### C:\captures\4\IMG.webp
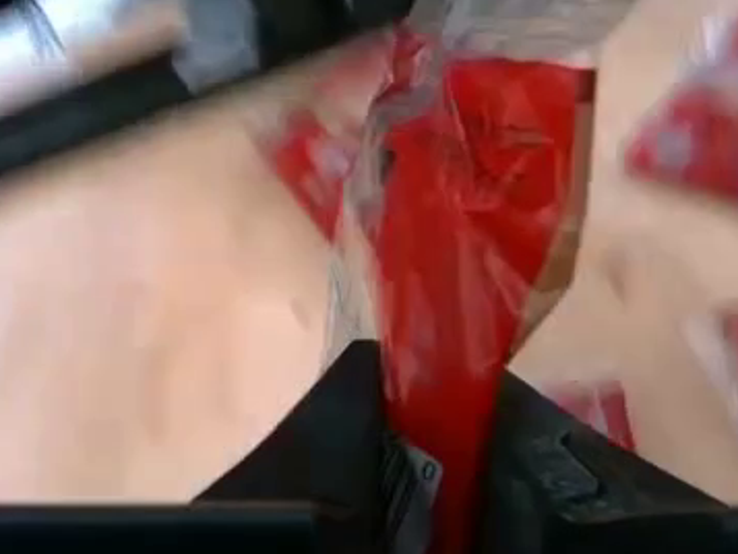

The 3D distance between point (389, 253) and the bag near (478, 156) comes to 0.017 m.
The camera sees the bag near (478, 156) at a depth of 0.086 m.
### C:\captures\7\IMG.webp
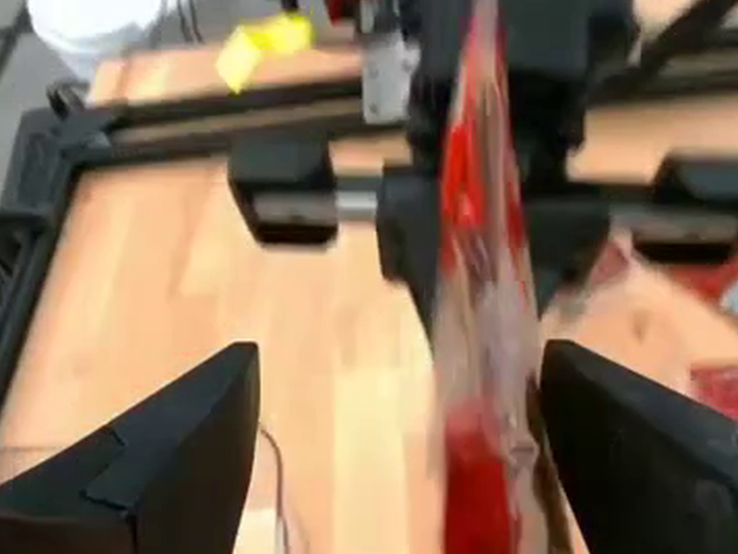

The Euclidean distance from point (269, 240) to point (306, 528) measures 0.221 m.
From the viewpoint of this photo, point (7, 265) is 0.575 m away.
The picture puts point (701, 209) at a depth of 0.225 m.
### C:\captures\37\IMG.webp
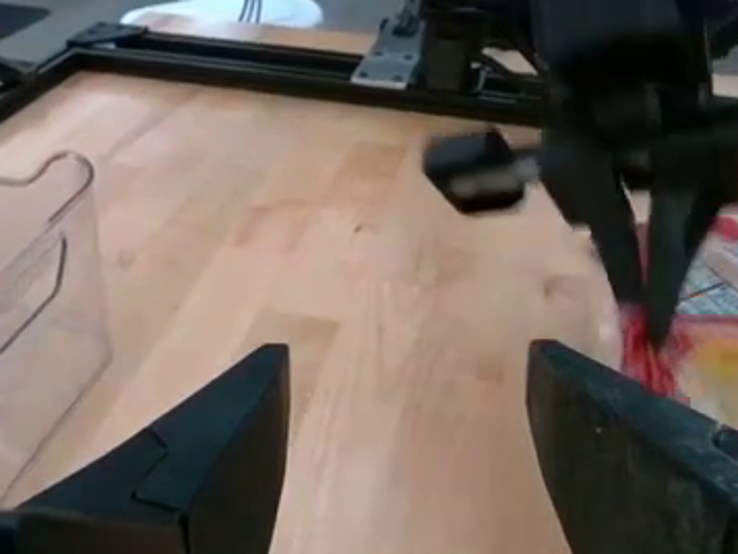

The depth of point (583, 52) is 0.241 m.
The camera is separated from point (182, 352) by 0.360 m.
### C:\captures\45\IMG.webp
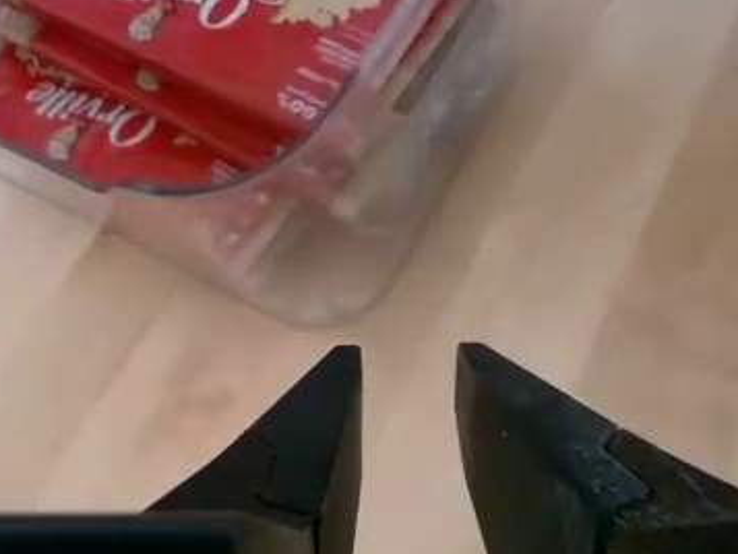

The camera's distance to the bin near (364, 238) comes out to 0.238 m.
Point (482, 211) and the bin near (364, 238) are 0.043 m apart.
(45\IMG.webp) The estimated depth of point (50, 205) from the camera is 0.280 m.
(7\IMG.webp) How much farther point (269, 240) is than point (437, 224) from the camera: 0.047 m.
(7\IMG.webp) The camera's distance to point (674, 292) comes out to 0.469 m.
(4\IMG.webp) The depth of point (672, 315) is 0.243 m.
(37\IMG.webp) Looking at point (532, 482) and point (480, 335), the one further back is point (480, 335).
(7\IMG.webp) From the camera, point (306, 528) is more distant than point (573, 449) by 0.316 m.
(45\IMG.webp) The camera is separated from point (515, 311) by 0.222 m.
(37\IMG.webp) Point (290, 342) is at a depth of 0.370 m.
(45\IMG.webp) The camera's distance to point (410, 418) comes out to 0.213 m.
